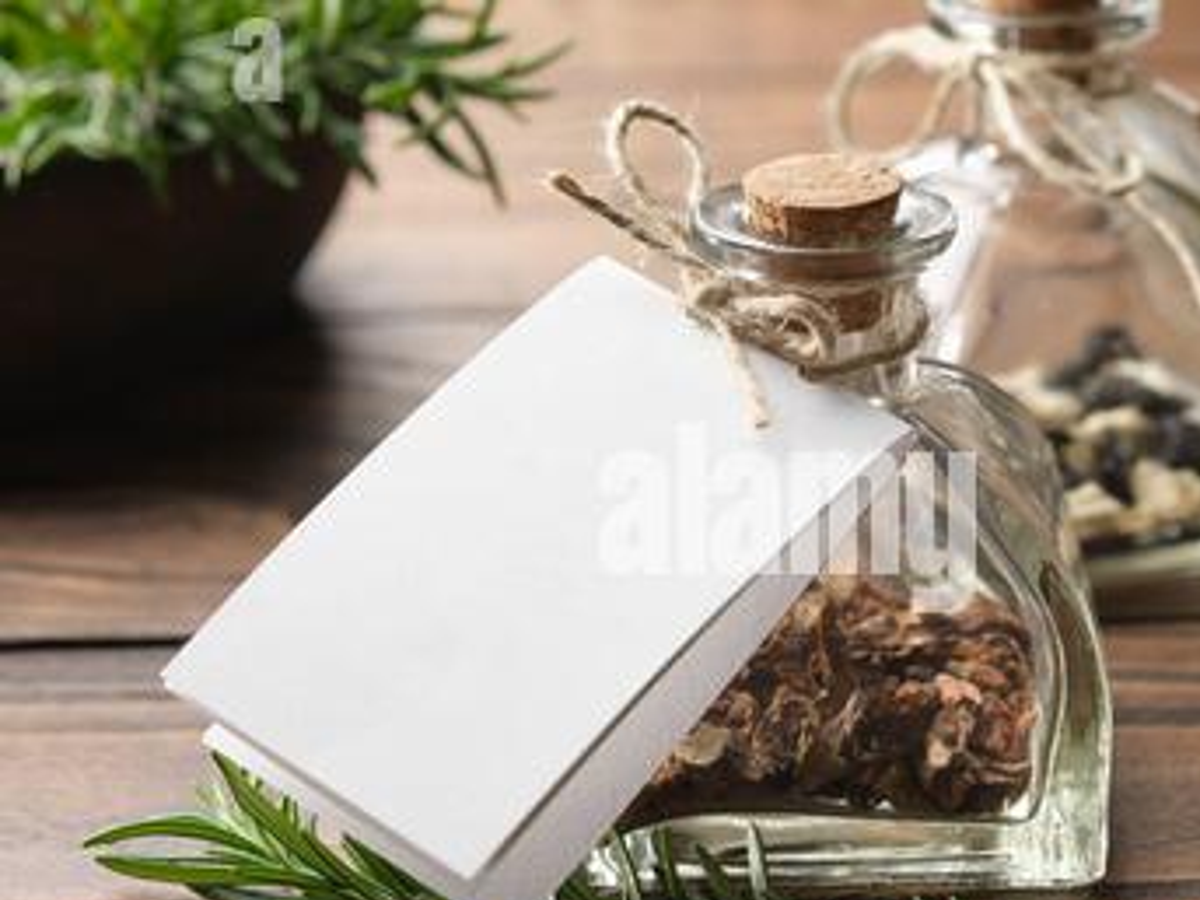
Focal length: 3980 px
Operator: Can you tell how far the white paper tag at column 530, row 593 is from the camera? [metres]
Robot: 0.579 metres.
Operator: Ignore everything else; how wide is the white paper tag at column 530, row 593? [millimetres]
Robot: 61 millimetres.
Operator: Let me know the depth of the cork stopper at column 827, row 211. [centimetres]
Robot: 58.6 centimetres.
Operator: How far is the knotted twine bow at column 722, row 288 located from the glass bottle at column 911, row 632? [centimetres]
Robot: 6.0 centimetres.
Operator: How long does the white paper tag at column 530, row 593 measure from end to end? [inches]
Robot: 3.7 inches.
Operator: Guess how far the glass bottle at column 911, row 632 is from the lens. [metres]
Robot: 0.610 metres.
